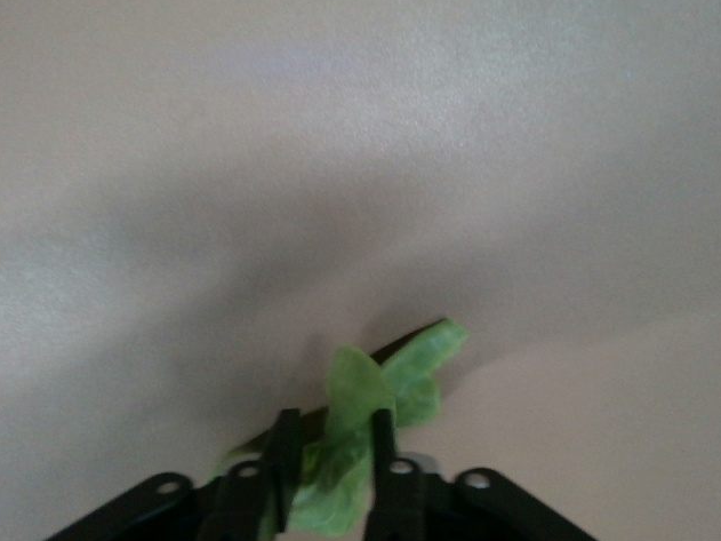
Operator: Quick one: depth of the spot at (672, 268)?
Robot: 17.8 cm, roughly.
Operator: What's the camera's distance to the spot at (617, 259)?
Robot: Roughly 17.7 cm.
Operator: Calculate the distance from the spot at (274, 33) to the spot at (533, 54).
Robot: Around 9.2 cm, point to point.
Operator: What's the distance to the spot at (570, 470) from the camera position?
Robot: That's 20.0 cm.
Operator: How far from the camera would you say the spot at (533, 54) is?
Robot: Its depth is about 15.7 cm.
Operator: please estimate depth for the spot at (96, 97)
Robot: Somewhere near 15.7 cm.
